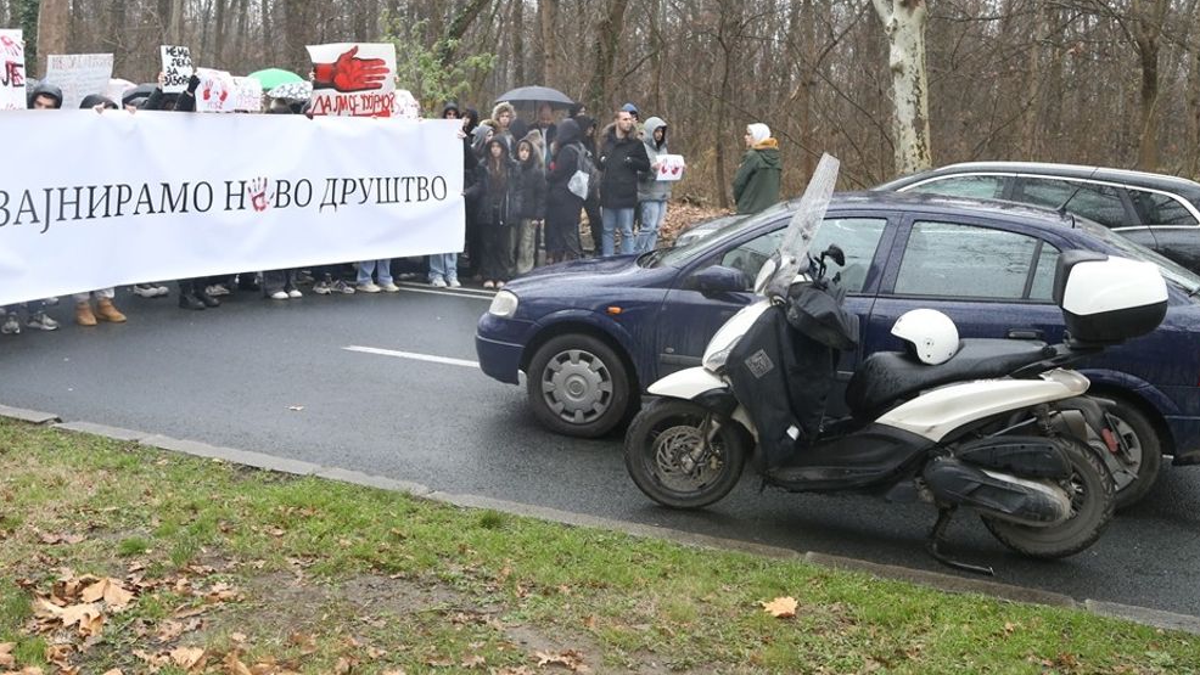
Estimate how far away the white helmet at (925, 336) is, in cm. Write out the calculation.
Edges: (905, 312), (953, 357)
True span ≈ 30.7 cm
Span in the image = √((953 - 905)² + (357 - 312)²) = 66 px
Focal length ≈ 1200 px
Depth = focal length × true span / span in the image = 1200 × 30.7 / 66 = 558.2 cm
